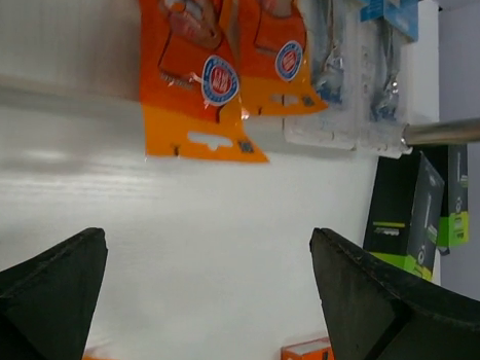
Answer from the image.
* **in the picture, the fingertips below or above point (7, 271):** above
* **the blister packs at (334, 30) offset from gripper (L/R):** right 9 cm
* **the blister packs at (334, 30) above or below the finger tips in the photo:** above
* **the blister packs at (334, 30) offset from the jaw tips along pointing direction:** 21 cm
